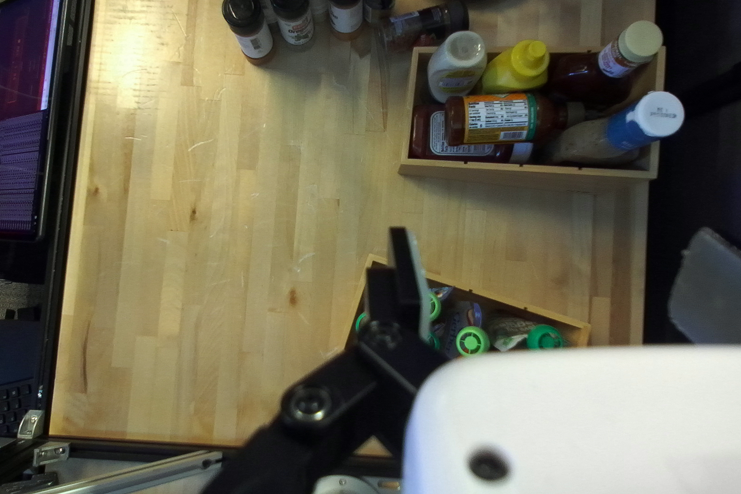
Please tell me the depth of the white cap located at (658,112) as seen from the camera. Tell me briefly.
16.8 inches or so.
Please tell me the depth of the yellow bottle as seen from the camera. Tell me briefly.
20.2 inches or so.
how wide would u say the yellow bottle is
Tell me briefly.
Around 1.8 inches across.
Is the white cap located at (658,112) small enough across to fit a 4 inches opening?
yes
